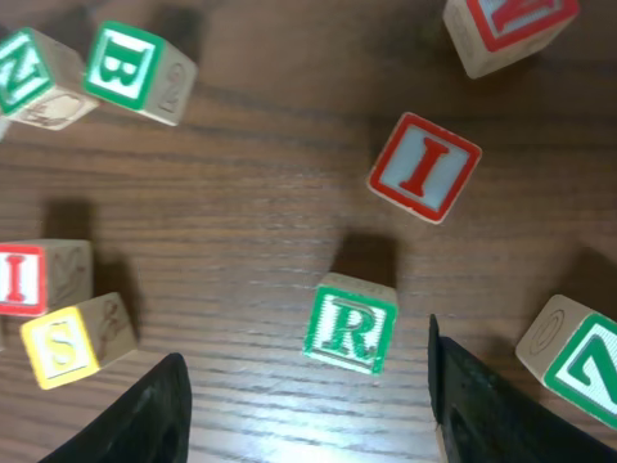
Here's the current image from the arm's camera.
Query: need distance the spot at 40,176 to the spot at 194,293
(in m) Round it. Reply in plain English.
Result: Around 0.10 m, point to point.
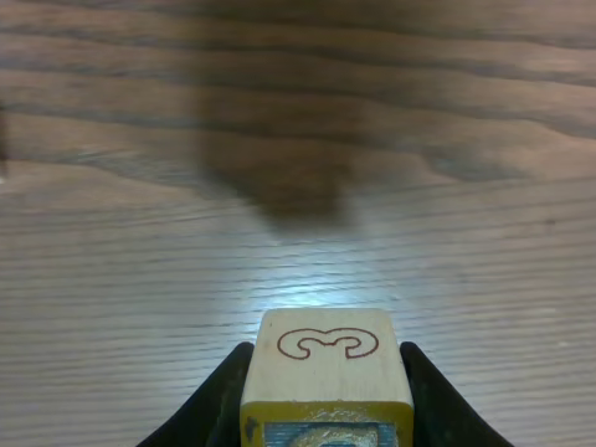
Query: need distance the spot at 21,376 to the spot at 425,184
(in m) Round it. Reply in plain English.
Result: Around 0.16 m, point to point.
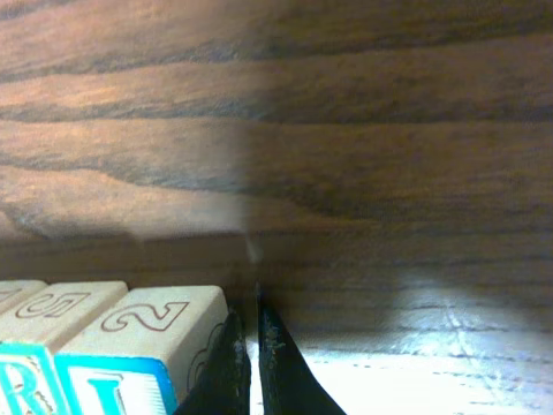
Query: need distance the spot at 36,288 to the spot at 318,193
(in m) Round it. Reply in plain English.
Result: Around 0.09 m, point to point.
